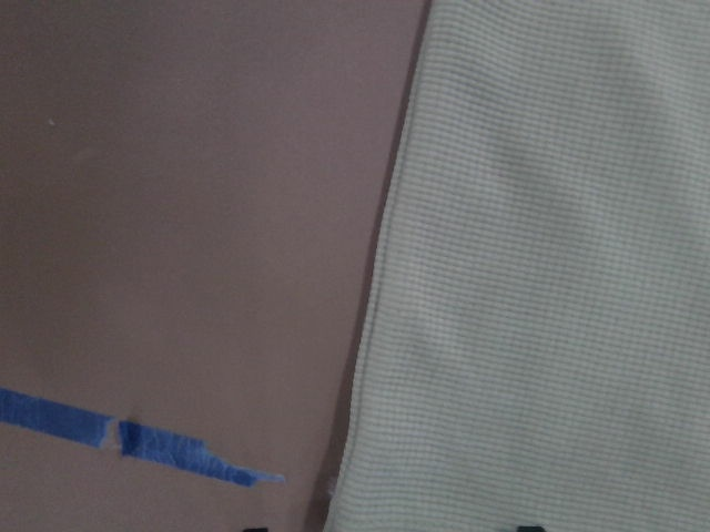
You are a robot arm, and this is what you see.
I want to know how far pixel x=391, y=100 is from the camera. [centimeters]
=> 14.7 cm
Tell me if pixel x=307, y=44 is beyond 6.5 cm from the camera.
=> yes
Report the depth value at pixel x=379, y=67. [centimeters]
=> 14.7 cm
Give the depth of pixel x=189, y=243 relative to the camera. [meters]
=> 0.149 m
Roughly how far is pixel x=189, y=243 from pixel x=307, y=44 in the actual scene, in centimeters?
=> 6.6 cm
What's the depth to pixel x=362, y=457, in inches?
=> 5.8 in
